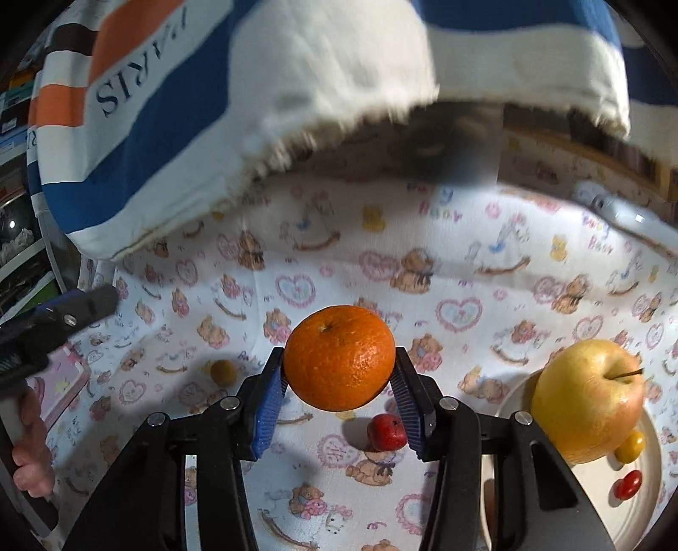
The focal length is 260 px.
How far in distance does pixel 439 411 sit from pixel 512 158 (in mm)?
257

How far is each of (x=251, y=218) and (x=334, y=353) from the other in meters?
0.14

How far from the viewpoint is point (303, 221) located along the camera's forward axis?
17.8 centimetres

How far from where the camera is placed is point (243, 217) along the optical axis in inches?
7.58

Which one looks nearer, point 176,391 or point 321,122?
point 321,122

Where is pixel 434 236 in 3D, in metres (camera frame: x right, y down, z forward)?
(0.060, -0.031, 0.155)

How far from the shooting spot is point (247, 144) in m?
0.06

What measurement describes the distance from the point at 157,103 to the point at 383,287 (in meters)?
0.22

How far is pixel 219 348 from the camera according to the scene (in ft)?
0.75

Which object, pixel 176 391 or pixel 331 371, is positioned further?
pixel 176 391

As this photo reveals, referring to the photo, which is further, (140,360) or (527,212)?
(140,360)

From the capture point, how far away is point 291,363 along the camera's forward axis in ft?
0.32

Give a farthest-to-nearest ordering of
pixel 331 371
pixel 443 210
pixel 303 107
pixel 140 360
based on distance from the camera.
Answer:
pixel 140 360, pixel 443 210, pixel 331 371, pixel 303 107

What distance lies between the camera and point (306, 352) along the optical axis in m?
0.10

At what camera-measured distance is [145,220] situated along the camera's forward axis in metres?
0.14

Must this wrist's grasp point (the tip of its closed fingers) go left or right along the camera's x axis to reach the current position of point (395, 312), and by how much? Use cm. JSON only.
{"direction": "right", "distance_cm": 4.1}

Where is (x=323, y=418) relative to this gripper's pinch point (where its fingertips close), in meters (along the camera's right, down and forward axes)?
(-0.012, 0.057, 0.037)

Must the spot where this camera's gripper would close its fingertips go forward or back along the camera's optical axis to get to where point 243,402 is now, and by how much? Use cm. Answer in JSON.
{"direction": "back", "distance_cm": 5.2}

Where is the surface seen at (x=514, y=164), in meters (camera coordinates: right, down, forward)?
(0.176, -0.122, 0.197)

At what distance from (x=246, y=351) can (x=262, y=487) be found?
129 millimetres

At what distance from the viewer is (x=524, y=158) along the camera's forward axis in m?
0.20

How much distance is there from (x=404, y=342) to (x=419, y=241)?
0.279 feet

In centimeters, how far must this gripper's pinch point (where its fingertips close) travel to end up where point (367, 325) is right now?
3.5

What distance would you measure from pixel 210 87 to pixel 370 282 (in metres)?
0.17

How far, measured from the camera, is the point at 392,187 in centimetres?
15.4

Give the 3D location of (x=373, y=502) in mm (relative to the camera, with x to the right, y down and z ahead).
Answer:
(20, 125, 110)

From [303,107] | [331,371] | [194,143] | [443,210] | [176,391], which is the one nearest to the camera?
[303,107]
